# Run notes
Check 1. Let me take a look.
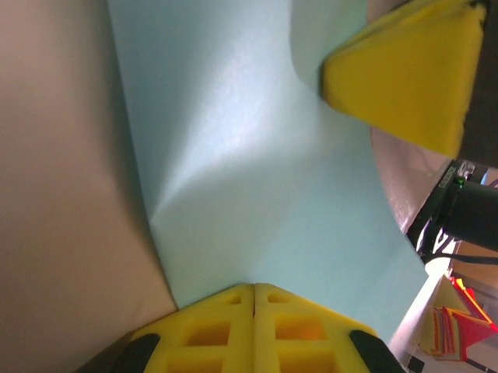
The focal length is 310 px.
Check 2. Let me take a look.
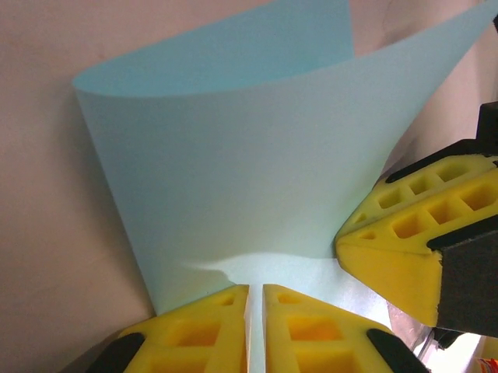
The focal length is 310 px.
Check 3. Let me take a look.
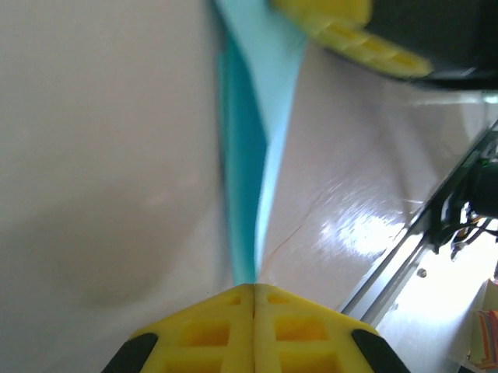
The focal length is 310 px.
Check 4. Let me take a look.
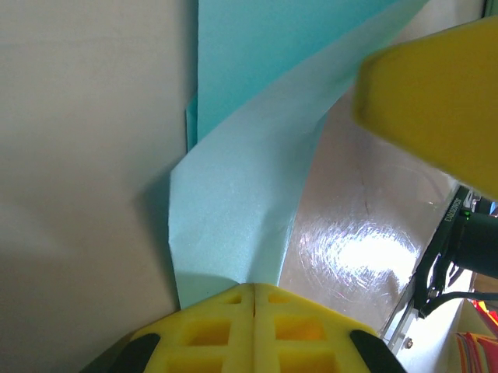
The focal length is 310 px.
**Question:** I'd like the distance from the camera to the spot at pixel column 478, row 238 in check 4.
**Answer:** 30.0 centimetres

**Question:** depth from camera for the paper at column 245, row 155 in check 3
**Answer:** 11.4 centimetres

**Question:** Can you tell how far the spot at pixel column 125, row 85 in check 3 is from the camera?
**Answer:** 8.4 centimetres

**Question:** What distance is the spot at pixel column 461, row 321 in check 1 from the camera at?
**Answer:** 57.5 centimetres

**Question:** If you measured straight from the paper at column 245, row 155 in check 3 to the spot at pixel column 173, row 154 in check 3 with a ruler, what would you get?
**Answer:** 2.8 centimetres

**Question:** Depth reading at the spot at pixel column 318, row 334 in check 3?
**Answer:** 7.0 centimetres

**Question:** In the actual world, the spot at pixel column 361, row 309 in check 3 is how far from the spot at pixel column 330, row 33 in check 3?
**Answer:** 20.0 centimetres

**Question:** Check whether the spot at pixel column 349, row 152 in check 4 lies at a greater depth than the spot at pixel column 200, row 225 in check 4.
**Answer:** yes

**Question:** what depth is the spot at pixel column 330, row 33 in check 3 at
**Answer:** 10.4 centimetres

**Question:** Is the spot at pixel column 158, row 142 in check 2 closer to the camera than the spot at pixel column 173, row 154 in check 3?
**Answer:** yes

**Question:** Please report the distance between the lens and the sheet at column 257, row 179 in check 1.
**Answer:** 8.5 centimetres

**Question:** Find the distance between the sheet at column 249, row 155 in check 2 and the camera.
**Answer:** 8.4 centimetres

